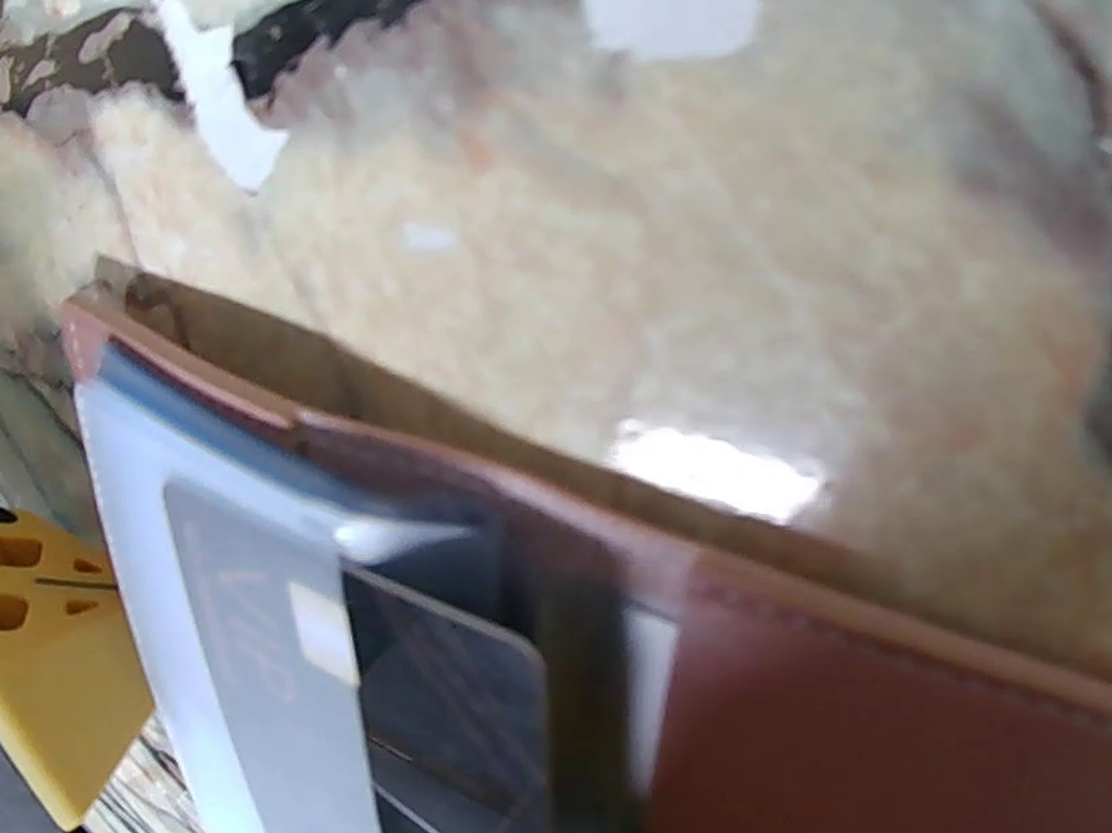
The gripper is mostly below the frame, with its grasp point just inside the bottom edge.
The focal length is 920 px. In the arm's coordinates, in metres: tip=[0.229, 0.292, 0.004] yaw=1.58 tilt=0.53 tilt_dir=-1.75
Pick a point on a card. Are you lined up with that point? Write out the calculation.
Card: pixel (432, 680)
Spot straight below the gripper: (653, 828)
Error right in the image: about -0.019 m
Error up in the image: about 0.020 m
Image right, in the arm's axes = (cos(yaw), sin(yaw)) = (cos(1.58), sin(1.58)) = (-0.009, 1.000)
Image up, in the arm's axes = (-sin(yaw), cos(yaw)) = (-1.000, -0.009)
Move = error right * image right + error up * image up = -0.019 * (-0.009, 1.000) + 0.020 * (-1.000, -0.009) = (-0.020, -0.019) m
New position = tip + move = (0.229, 0.292) + (-0.020, -0.019) = (0.209, 0.273) m
Distance to move = sqrt((-0.020)^2 + (-0.019)^2) = 0.028 m
Lined up (within 0.02 m)? 0.028 >= 0.02, so no
